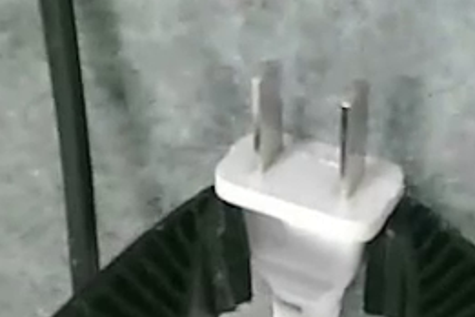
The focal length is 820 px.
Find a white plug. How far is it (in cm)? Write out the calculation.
Location: (315, 201)
Edges: (216, 178), (365, 242)
Size in the image = √((365 - 216)² + (242 - 178)²) = 162 px
True size ≈ 2.3 cm
Distance from the camera = focal length · true size / size in the image = 820 · 2.3 / 162 = 11.6 cm
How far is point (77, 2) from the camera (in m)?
0.114
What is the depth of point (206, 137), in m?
0.122
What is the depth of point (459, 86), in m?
0.110
